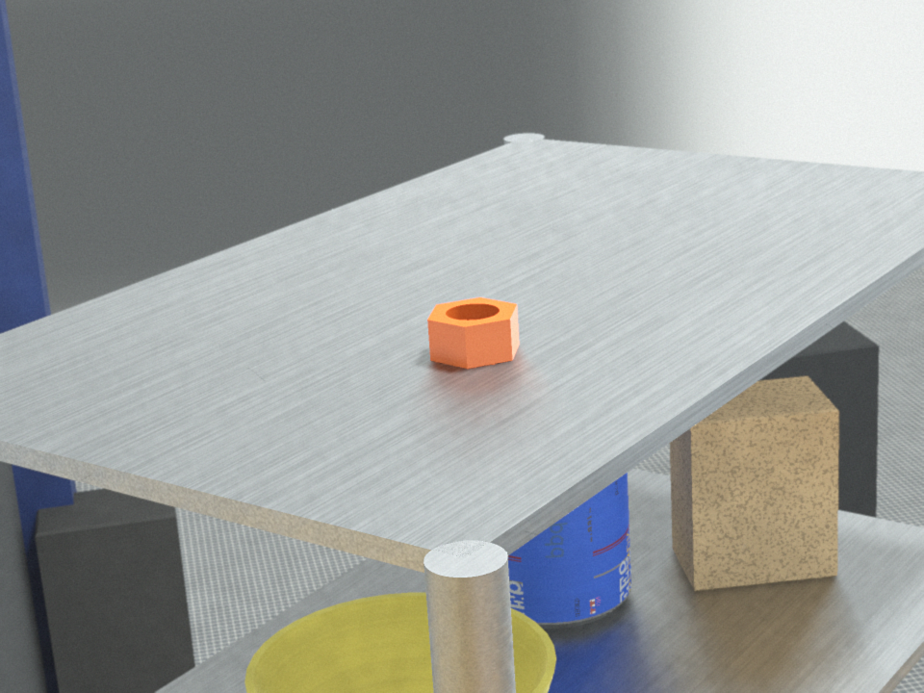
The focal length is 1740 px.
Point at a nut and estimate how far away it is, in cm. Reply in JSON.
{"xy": [474, 332], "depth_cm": 52.4}
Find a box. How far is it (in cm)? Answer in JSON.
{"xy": [758, 488], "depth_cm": 71.8}
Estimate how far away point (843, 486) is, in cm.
331.3
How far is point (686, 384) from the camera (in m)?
0.503
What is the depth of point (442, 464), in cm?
45.8
